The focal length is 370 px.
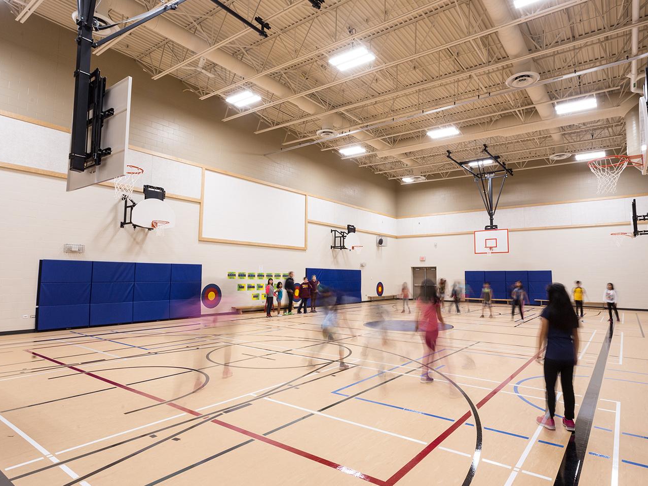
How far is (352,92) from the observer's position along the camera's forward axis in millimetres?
14967

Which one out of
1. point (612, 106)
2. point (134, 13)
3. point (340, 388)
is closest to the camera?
point (340, 388)

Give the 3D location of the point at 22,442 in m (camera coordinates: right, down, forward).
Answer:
(-2.96, 1.96, 3.92)

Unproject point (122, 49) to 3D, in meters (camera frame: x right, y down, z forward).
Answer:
(-6.62, -6.43, 12.95)

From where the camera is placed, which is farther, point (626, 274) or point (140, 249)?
point (626, 274)

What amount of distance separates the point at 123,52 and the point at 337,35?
7288 mm

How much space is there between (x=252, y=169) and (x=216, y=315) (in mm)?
9716

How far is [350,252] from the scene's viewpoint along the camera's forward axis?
2222 cm

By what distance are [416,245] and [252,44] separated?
1710 centimetres

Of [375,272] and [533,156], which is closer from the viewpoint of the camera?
[533,156]

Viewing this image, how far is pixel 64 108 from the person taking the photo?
12005mm

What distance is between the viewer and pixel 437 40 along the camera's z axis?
11277mm

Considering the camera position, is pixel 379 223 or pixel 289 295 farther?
pixel 379 223

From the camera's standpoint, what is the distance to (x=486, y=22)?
10250 millimetres

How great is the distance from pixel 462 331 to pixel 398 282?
48.7 ft

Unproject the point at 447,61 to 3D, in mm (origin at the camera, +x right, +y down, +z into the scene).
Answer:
(4195, -6135, 12284)

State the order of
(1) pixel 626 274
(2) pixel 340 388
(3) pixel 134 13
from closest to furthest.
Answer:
1. (2) pixel 340 388
2. (3) pixel 134 13
3. (1) pixel 626 274

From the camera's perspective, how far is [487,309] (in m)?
18.6

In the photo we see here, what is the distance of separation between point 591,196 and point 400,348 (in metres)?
17.5

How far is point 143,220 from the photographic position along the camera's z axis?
13.2 metres

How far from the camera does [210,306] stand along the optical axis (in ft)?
49.3

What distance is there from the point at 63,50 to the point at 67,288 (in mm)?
7233

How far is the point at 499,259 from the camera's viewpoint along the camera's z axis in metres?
21.8
